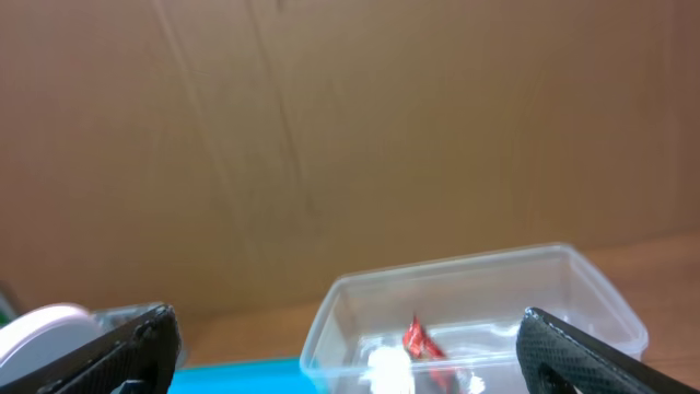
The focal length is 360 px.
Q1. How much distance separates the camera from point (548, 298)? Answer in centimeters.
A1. The camera is 46.7 cm from point (548, 298).

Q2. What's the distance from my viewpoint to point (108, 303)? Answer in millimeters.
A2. About 775 mm from the camera.

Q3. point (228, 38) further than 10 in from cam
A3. yep

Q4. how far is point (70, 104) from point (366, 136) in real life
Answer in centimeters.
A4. Close to 54.7 cm.

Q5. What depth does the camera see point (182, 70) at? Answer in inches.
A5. The depth is 23.7 in.

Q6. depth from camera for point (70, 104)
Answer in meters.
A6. Somewhere near 0.644 m.

